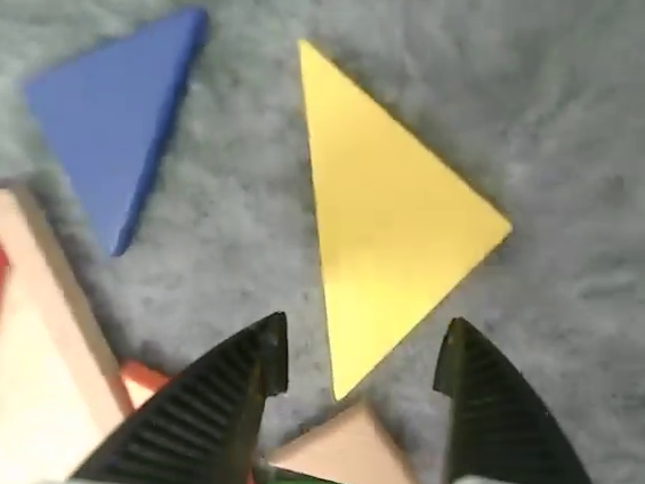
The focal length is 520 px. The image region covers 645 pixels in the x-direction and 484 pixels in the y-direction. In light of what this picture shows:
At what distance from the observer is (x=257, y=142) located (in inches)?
5.33

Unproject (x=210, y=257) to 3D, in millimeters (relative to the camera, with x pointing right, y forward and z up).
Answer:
(-31, 145, -4)

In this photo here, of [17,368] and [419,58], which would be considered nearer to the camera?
[419,58]

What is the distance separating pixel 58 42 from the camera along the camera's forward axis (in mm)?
130

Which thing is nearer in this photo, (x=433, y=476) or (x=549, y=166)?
(x=549, y=166)

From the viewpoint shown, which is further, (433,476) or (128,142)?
(433,476)

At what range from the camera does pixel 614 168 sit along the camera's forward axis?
131 mm

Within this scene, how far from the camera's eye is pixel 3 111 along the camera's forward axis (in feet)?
0.446

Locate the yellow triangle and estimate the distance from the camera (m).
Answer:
[388,226], 0.134 m

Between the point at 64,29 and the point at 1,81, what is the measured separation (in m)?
0.023

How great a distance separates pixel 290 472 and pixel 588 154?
4.91 inches

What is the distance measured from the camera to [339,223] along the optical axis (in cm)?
13.6

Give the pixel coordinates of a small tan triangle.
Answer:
[348, 446]

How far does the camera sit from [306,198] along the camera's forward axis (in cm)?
13.8

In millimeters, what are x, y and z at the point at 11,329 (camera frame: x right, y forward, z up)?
(-92, 153, -26)

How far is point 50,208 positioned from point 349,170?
0.084 m

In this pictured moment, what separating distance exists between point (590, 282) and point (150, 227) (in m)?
0.121

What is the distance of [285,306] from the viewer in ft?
0.486

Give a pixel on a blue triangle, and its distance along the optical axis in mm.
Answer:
(115, 104), 128 mm

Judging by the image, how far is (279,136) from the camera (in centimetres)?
13.5
